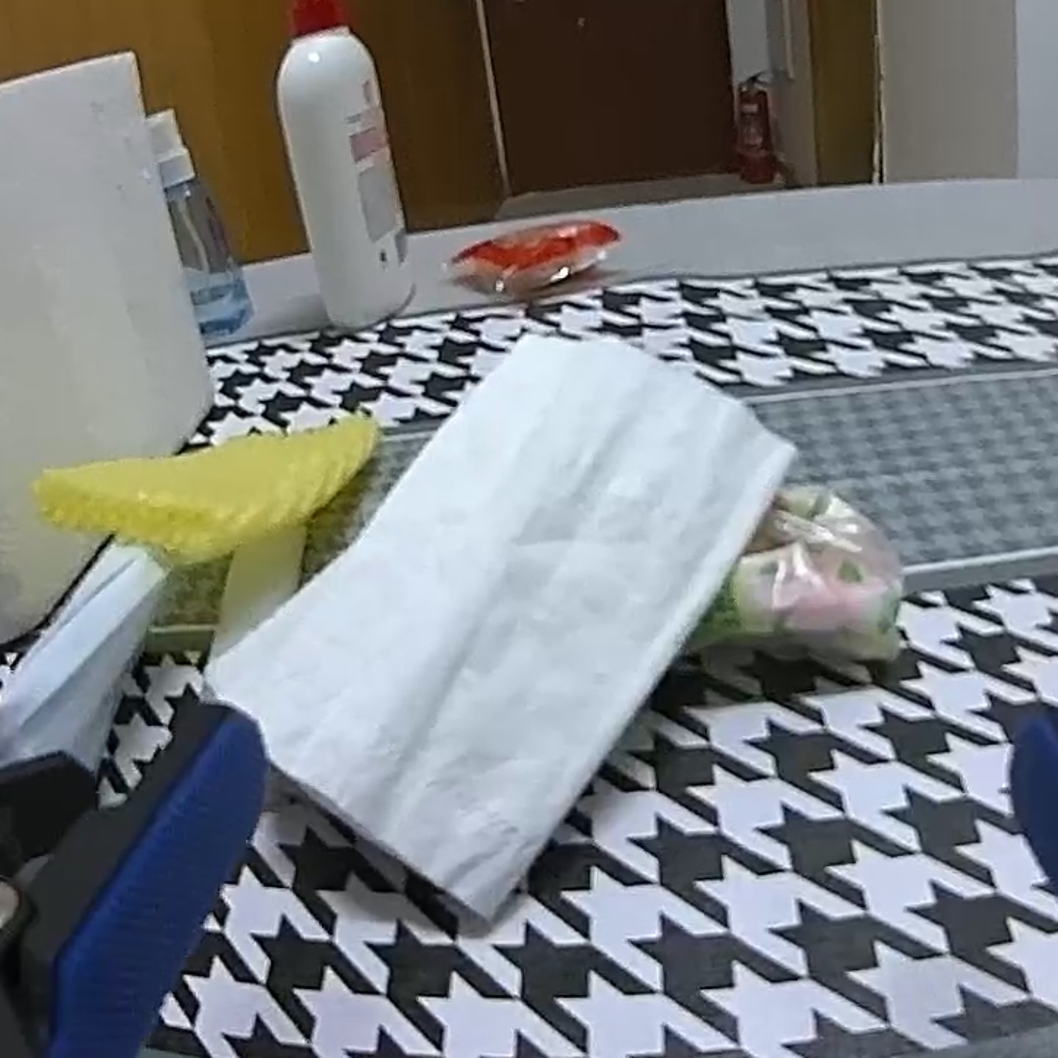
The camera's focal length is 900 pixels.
How broad is the white cloth at (442, 689)? Measure in mm. Tell me briefly. Answer: Something like 66 millimetres.
How far apart, point to point, are the white cloth at (442, 689) and the yellow sponge at (207, 505)? Measure in mm. Tell me briefly. Answer: Best guess: 111 millimetres.
Can you tell me whether the yellow sponge or the white cloth at (442, 689) is closer to the camera? Answer in a sentence. Answer: The closer one is the white cloth.
